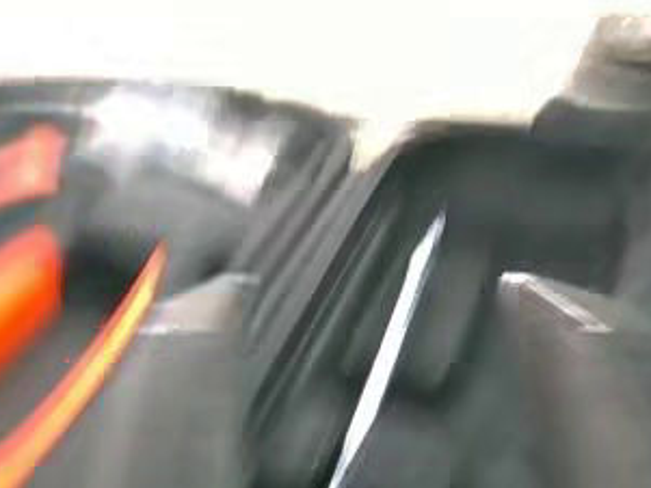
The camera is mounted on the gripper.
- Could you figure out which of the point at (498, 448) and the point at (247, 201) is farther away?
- the point at (247, 201)
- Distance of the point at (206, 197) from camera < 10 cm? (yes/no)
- no
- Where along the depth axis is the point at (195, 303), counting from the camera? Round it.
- around 11 cm
